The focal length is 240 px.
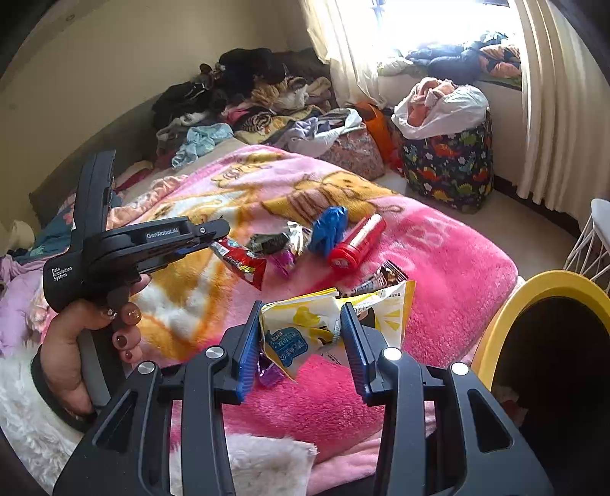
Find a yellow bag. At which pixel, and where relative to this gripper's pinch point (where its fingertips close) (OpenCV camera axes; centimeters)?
(305, 332), offset (0.0, 0.3, -1.9)

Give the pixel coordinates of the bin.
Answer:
(534,284)

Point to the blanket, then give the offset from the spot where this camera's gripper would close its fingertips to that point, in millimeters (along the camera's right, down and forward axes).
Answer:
(438,267), offset (147, -18, 98)

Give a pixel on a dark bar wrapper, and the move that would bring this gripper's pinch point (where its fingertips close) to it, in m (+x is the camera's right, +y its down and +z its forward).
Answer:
(381, 276), offset (0.077, -0.011, 0.097)

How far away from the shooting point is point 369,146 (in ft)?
4.281

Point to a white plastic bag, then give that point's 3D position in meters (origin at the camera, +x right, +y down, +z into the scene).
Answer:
(446, 107), at (0.585, -0.589, 0.691)

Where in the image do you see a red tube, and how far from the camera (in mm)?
(358, 242), 254 mm

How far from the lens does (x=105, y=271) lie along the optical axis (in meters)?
0.109

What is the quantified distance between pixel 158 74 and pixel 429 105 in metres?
2.272

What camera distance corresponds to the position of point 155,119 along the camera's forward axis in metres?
1.343

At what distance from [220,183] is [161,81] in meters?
1.994

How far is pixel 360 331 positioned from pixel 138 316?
154 millimetres

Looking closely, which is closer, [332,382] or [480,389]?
[480,389]

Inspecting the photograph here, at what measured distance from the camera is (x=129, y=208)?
0.615 meters

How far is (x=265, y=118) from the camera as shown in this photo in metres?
1.439

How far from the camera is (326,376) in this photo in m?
0.174

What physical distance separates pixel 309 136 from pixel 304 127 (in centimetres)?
13.0

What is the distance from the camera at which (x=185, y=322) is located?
0.805 feet

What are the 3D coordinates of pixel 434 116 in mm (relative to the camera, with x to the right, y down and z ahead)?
(555, -569, 754)

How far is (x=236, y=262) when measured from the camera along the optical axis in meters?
0.200

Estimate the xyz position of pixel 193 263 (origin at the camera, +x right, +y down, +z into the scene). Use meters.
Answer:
(-0.161, 0.019, 0.315)

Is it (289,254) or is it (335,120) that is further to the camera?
(335,120)

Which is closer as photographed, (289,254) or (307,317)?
(307,317)
